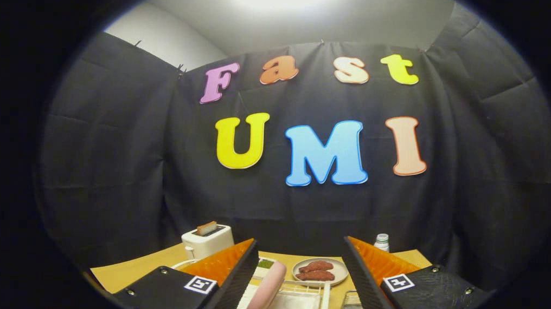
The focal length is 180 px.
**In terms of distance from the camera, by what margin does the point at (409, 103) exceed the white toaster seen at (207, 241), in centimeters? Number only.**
13.1

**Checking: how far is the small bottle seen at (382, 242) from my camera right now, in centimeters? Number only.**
37.6

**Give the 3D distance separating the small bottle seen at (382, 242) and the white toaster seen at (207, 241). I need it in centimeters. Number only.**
56.8

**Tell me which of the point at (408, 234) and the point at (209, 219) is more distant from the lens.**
point at (209, 219)

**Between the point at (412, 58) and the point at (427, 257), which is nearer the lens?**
point at (427, 257)

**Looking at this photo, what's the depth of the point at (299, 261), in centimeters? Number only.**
58.3

